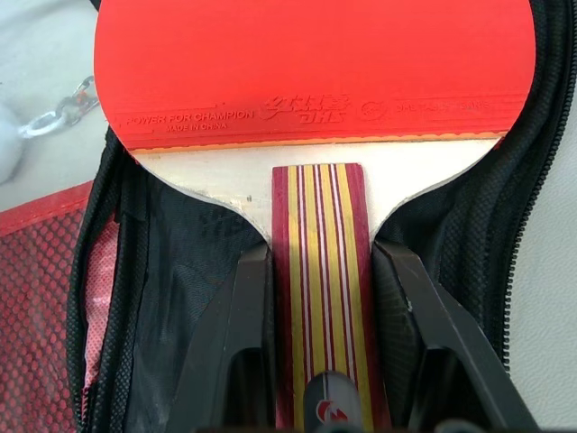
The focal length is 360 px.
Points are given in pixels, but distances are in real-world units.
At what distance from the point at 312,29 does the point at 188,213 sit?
0.246 ft

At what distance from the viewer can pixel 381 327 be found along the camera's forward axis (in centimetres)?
7.6

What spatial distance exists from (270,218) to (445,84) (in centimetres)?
6.5

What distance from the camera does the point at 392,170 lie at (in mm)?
99

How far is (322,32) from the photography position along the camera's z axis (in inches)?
4.20

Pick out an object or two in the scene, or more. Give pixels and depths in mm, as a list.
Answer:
- table tennis paddle [311, 80]: 105 mm

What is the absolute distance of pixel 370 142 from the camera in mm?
102

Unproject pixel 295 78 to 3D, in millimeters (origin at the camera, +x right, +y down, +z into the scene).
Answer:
(3, -41, 106)

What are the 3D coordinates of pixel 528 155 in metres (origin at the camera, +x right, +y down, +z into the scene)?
(0.080, -0.020, 0.115)

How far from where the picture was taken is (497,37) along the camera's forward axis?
104 mm

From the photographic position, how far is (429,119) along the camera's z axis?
102 mm

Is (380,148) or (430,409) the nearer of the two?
(430,409)

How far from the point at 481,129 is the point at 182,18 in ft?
0.319

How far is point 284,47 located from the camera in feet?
0.351

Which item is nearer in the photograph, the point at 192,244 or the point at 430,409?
the point at 430,409

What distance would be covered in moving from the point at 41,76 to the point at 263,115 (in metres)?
0.190

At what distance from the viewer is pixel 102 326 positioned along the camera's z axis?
12.8 centimetres
